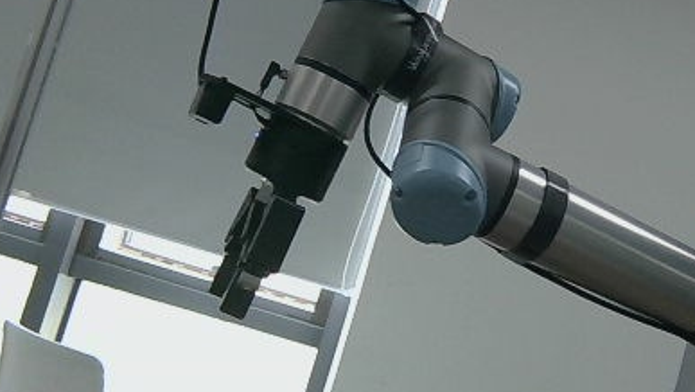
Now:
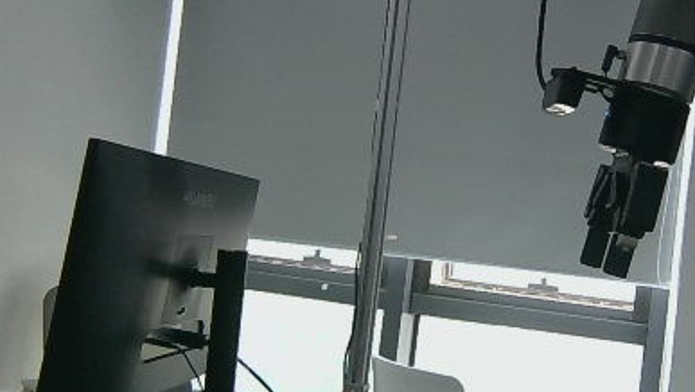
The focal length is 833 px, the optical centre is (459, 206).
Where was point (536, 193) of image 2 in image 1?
[234, 175]
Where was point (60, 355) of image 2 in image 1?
out of view
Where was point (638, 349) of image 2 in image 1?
[312, 352]
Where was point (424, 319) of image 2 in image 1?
[86, 285]
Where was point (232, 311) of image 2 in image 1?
out of view
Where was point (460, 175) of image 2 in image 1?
[155, 139]
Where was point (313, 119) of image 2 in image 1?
out of view
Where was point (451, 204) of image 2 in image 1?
[139, 168]
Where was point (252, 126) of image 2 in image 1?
out of view
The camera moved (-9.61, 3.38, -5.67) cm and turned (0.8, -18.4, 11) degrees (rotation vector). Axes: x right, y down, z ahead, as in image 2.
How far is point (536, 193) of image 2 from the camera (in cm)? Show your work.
Match in image 1: (234, 175)
Lens distortion: small
With the camera's turn undone = (234, 175) rotated by (-0.8, 18.4, -11) degrees = (505, 204)
Shift in x = 505 - 536 = -31 px
Pixels from centre = 505 - 459 = 46 px
Depth = (focal length · move right - pixels from centre · move ahead) / shift = (833 · (-9.61) - 46 · (-5.67)) / (-31) = (-8005.13 - (-260.82)) / (-31) = -7744.31 / (-31) = 249.8 cm
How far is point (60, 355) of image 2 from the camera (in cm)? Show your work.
Match in image 1: out of view, so can't triangulate
Depth ≈ 87.7 cm
